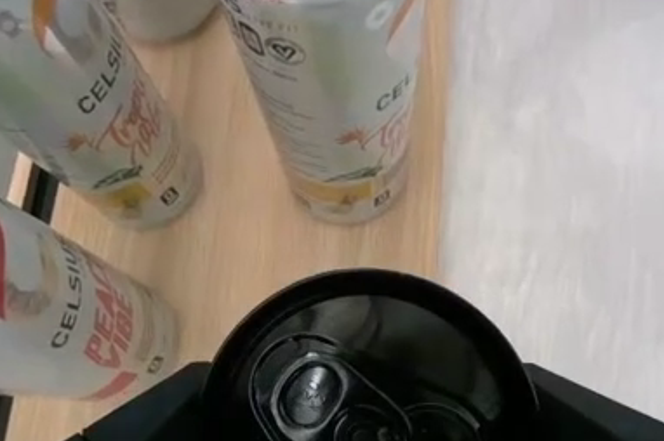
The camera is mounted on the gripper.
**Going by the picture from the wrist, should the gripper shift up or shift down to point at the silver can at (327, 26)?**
Up, as the camera sees it.

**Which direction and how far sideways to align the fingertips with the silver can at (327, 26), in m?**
Approximately 0.006 m left.

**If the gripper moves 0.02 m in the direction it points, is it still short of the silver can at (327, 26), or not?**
yes

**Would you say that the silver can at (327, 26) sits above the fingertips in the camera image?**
Yes.

